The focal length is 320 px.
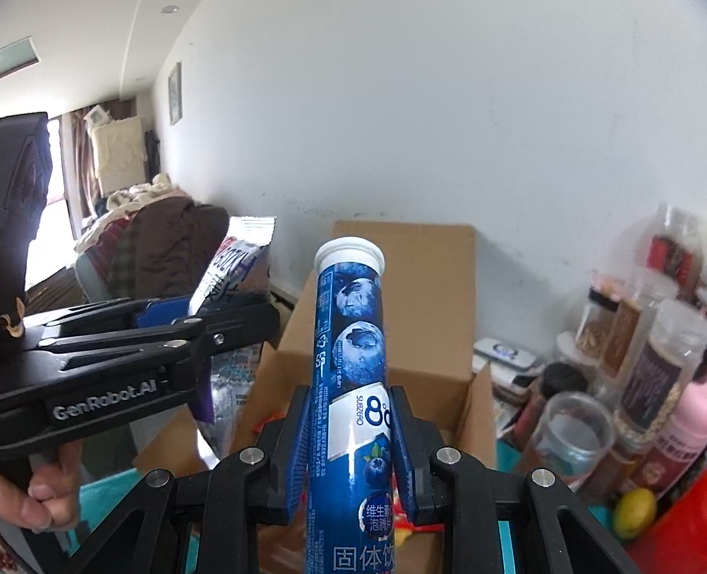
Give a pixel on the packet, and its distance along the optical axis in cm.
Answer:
(238, 267), 13.0 cm

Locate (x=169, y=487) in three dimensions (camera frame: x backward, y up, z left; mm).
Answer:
(-56, -48, 45)

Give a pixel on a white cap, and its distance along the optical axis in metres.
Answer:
(350, 251), 0.137 metres

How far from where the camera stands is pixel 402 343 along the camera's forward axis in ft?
1.171

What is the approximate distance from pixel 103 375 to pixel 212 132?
1.394 metres

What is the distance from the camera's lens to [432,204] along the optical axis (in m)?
0.505

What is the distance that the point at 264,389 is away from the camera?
0.351 m

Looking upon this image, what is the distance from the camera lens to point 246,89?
84.0cm

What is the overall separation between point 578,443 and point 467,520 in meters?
0.245

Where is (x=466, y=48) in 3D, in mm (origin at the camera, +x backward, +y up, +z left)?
(-351, 356, -166)

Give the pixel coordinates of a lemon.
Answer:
(636,513)

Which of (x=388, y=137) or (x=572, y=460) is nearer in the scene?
(x=572, y=460)

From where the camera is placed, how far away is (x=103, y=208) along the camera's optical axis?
65.87 inches

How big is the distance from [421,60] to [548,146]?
9.73 inches

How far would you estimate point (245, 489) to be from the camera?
0.061 m

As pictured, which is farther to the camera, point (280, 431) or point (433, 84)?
point (433, 84)

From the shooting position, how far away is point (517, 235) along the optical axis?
0.407 m

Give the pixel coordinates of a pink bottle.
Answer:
(693,422)

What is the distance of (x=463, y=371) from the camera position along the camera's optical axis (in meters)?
0.322

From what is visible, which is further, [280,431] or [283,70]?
[283,70]

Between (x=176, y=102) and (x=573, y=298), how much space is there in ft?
6.839
